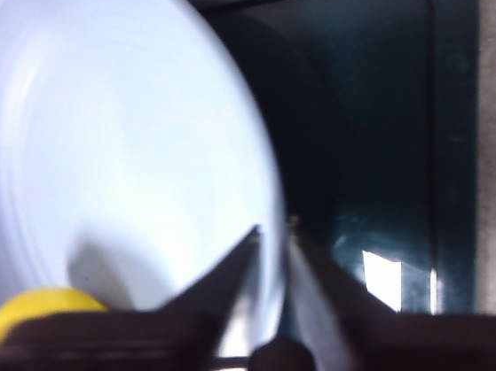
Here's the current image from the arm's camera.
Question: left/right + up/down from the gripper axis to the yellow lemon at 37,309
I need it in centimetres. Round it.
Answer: Left 9 centimetres, down 4 centimetres

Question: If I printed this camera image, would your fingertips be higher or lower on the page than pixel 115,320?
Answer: Higher

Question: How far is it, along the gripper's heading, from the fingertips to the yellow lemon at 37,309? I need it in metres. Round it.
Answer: 0.02 metres

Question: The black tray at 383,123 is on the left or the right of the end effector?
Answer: Right

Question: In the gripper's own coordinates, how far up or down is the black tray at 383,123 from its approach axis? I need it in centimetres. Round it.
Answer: Up 3 centimetres

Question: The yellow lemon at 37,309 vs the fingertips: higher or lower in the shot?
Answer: Lower

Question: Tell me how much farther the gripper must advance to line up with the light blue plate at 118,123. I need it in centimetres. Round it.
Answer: 8 centimetres

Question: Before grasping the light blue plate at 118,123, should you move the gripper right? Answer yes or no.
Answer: No

